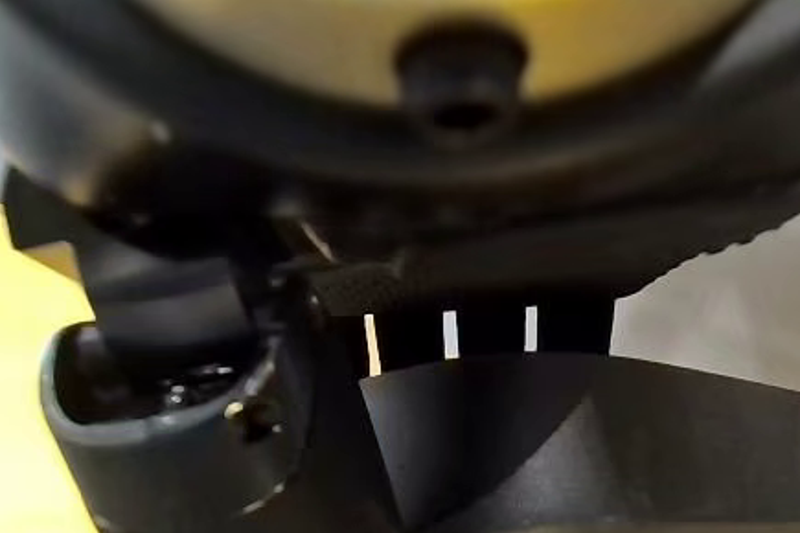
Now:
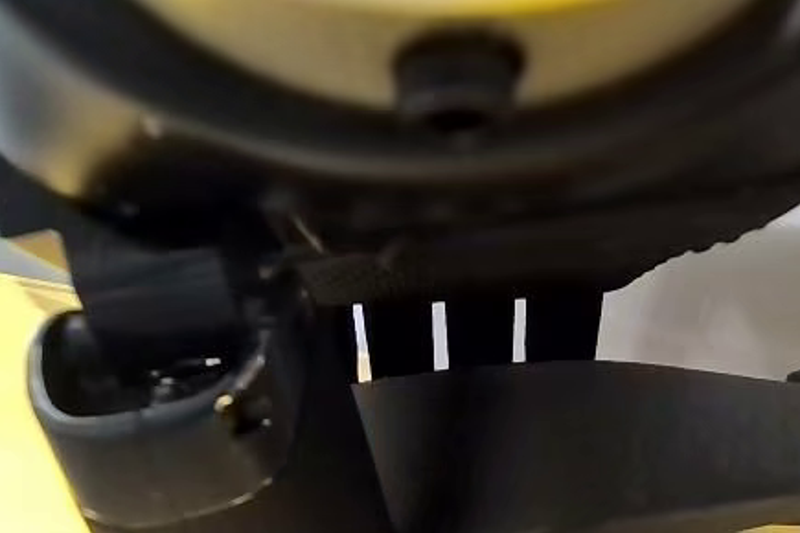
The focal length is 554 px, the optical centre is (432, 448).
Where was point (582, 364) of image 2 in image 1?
on the gripper
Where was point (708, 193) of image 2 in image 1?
on the gripper
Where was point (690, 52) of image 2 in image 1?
on the gripper
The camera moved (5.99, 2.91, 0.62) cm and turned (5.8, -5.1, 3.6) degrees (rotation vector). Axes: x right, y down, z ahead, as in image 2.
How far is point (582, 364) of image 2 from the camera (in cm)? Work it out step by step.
Same point in image 1: it moves with the camera, so can't triangulate
Estimated depth ≈ 12.0 cm
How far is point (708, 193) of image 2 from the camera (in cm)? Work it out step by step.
Same point in image 1: it moves with the camera, so can't triangulate
Estimated depth ≈ 6.5 cm
